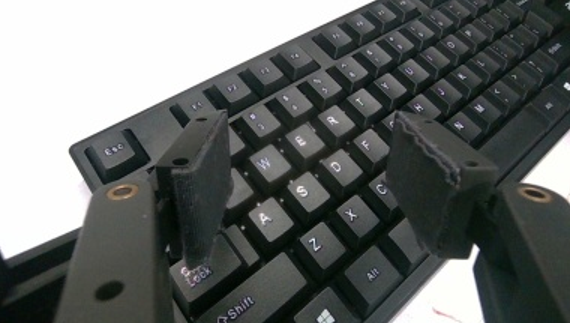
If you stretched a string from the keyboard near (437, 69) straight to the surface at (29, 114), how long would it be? Somewhere around 205 mm.
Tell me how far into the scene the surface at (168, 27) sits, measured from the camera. 195 mm, roughly.
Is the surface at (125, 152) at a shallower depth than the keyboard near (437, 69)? Yes
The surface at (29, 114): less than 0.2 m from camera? Yes
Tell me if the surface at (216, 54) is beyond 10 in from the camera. No
